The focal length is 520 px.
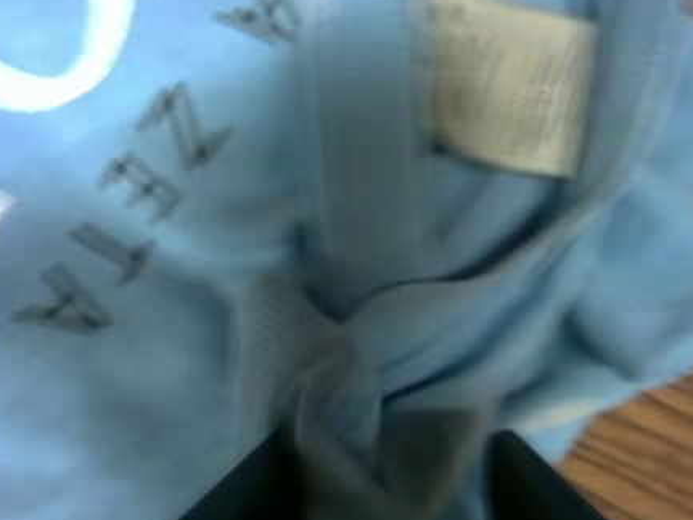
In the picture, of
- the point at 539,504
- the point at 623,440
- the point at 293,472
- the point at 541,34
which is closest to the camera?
the point at 539,504

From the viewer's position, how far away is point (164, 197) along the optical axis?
0.136 meters

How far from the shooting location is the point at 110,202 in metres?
0.135

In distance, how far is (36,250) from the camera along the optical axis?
135 millimetres

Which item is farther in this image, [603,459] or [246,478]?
[603,459]

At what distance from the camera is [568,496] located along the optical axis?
0.211 ft

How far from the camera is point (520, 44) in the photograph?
0.405 feet

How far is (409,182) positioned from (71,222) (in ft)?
0.277

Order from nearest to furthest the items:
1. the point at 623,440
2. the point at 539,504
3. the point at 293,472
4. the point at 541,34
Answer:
the point at 539,504, the point at 293,472, the point at 541,34, the point at 623,440

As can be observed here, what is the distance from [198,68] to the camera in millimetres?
129

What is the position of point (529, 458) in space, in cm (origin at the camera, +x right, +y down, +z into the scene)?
(2.8, 3.0, 7.6)

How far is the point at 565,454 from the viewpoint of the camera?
0.151 metres

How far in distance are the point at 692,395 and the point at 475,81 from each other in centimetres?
11.4

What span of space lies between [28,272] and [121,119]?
4.4 cm

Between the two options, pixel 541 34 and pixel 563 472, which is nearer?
pixel 541 34

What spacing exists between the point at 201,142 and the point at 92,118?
1.03 inches

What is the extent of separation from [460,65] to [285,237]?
0.198 ft

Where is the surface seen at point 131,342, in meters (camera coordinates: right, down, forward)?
(-0.054, 0.021, 0.137)

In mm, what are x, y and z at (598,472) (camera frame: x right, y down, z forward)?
(77, 65, 151)

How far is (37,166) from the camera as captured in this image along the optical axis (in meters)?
0.133

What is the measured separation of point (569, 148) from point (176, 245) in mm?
101

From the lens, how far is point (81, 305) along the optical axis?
136 mm

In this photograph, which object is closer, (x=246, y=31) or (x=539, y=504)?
(x=539, y=504)
